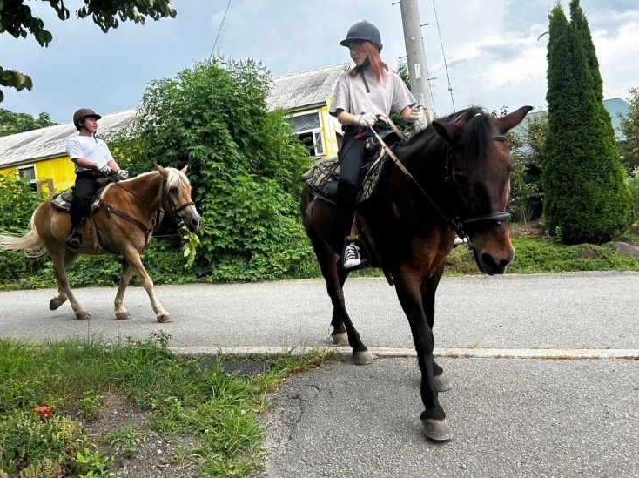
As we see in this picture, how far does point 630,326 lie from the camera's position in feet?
15.9

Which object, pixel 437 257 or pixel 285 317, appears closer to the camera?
pixel 437 257

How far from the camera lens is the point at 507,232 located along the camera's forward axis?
2.67 meters

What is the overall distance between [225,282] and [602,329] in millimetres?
7080

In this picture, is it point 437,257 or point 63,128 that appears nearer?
point 437,257

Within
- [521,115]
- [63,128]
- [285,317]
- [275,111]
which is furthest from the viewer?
[63,128]

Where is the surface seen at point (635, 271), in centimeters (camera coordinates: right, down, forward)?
(523, 53, 776)

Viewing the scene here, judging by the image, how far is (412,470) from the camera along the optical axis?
2649 millimetres

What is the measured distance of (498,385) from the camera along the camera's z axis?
359 centimetres

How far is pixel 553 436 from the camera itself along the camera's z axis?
286 cm

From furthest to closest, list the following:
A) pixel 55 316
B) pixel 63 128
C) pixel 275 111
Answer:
1. pixel 63 128
2. pixel 275 111
3. pixel 55 316

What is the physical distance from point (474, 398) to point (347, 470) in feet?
4.03

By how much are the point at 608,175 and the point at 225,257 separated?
27.2 feet

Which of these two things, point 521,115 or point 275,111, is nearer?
point 521,115

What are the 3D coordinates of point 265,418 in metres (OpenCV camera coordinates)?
(-0.38, 1.26, 3.28)

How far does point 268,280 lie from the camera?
9732mm

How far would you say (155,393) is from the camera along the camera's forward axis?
11.3ft

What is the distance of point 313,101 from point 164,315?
15.2 meters

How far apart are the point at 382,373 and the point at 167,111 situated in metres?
9.39

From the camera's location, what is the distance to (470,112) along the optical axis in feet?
9.33

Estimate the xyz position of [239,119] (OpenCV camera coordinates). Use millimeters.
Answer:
(-1927, -2885, 11282)

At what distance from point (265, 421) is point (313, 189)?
7.53ft

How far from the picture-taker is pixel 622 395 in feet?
10.8
